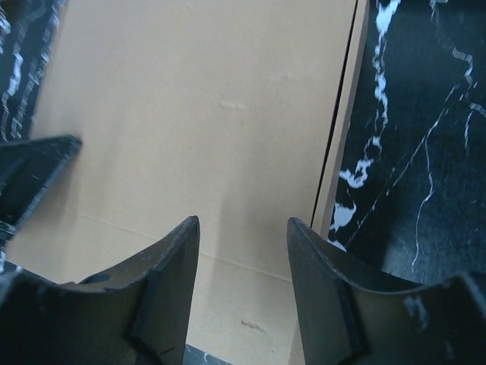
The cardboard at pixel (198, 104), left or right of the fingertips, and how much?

3.0 cm left

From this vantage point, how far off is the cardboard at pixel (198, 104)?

about 20.0 cm

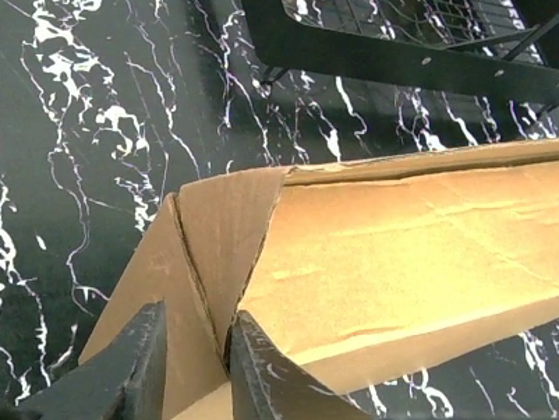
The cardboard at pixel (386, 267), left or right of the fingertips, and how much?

6.5 cm right

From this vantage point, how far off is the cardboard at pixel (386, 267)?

about 19.1 cm

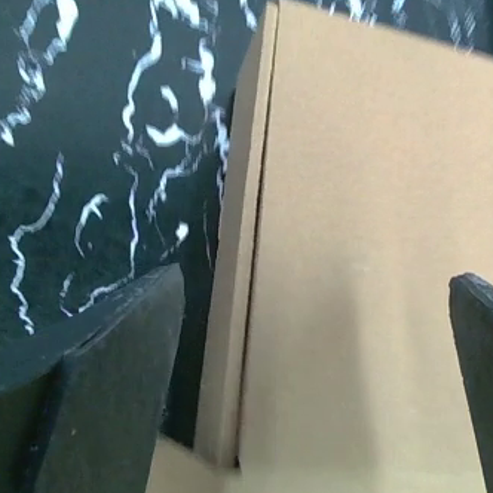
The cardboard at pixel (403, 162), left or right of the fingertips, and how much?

3.3 cm right

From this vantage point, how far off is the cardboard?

about 23.1 cm

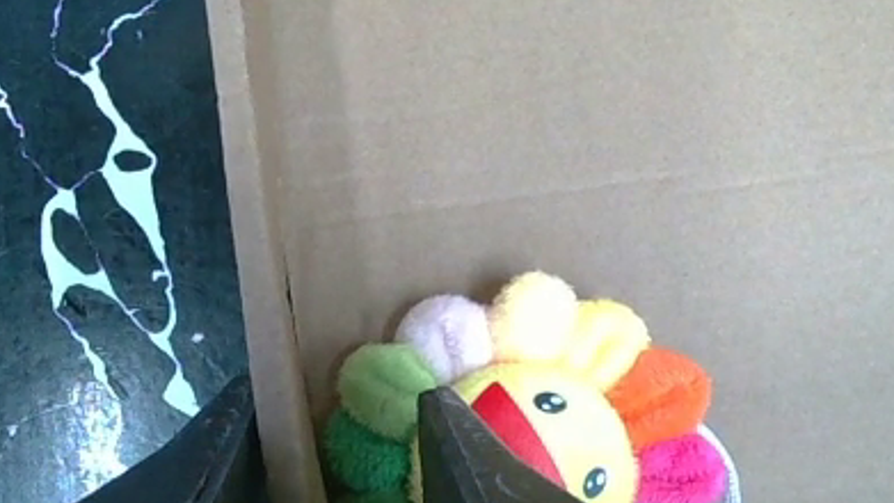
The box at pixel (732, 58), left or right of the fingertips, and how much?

7.9 cm right

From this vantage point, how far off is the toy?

about 14.7 cm

